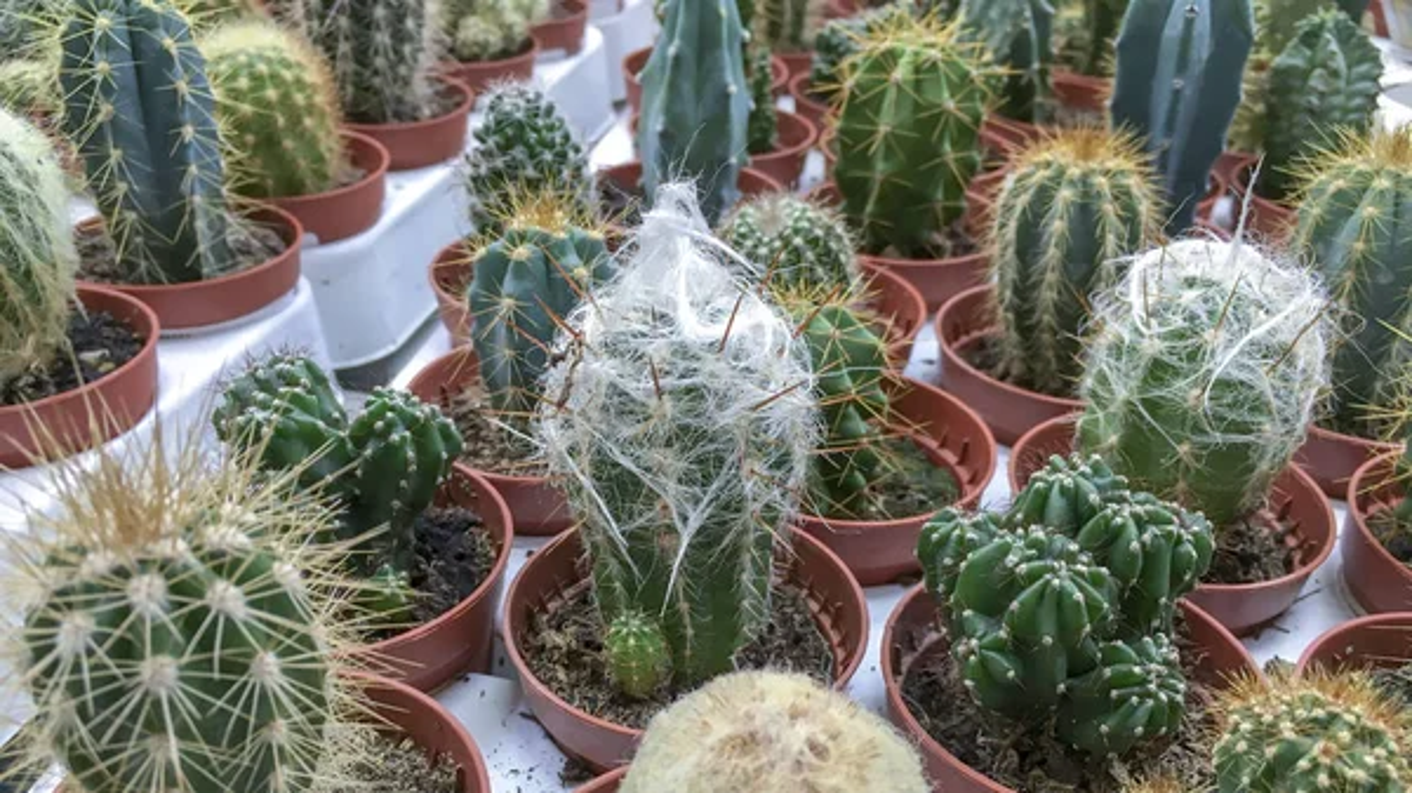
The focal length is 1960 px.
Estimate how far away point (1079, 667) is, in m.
0.329
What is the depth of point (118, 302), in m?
0.437
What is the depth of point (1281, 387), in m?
0.375
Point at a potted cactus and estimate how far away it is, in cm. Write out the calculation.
Location: (674, 500)
Opposite edges: (622, 758), (693, 189)
Size in the image = √((693 - 622)² + (758 - 189)²) = 573 px
Actual size ≈ 9.8 cm
Distance from the camera = focal length · actual size / size in the image = 1960 · 9.8 / 573 = 33.5 cm
